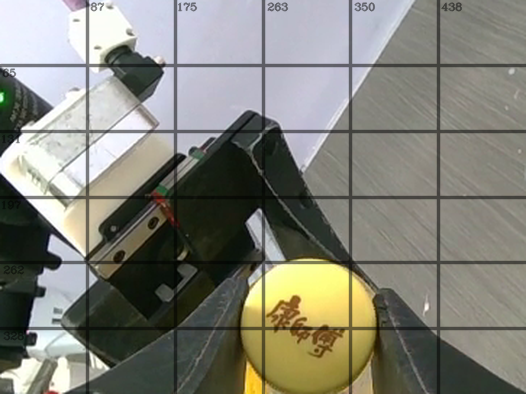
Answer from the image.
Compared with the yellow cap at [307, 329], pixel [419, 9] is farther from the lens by 62.8 cm.
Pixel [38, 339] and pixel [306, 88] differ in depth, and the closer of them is pixel [38, 339].
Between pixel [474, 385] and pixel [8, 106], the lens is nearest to pixel [474, 385].
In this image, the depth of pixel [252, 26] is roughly 77.8 cm.
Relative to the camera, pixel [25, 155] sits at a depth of 20.3 cm.
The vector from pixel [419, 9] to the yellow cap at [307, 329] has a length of 71.5 cm.
